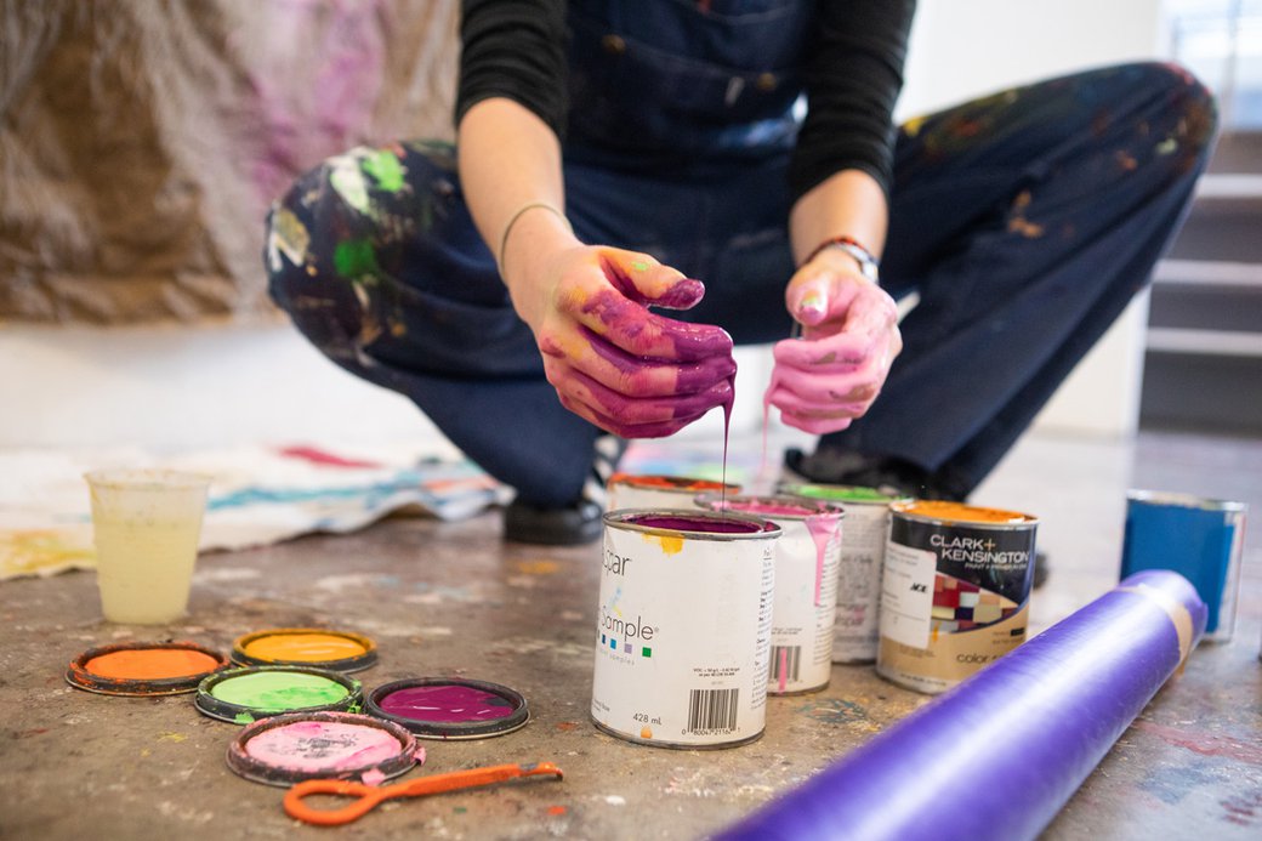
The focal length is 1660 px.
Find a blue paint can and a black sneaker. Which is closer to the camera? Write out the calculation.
Blue paint can: at (1189, 547), depth ≈ 103.0 cm
Black sneaker: at (881, 481), depth ≈ 119.9 cm
Depths: 103.0 < 119.9
Answer: blue paint can
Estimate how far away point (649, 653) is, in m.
0.760
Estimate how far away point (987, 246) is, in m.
1.229
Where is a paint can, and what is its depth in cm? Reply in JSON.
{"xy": [683, 628], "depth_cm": 75.4}
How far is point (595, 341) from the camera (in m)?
0.811
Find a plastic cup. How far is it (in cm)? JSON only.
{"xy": [146, 540], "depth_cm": 92.9}
